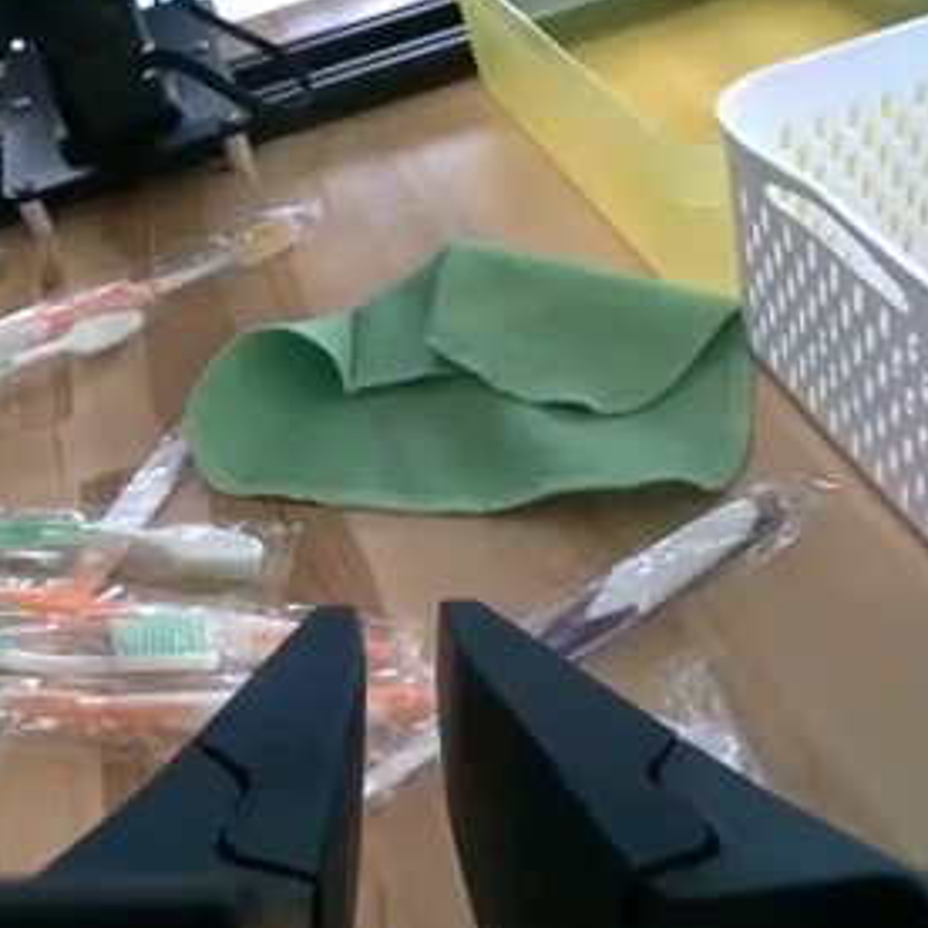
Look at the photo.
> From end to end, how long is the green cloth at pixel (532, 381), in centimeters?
17.4 cm or so.
